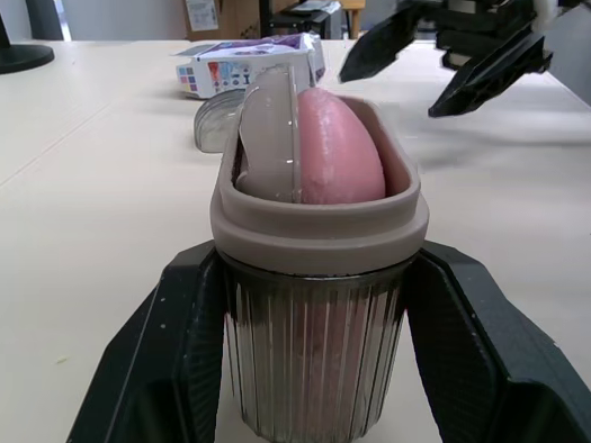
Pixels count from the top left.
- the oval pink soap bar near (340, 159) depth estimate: 0.084 m
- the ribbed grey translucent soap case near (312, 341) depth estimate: 0.084 m
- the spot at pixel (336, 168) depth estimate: 0.082 m
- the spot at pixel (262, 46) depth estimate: 0.383 m
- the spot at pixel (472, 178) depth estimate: 0.262 m
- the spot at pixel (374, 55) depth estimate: 0.326 m
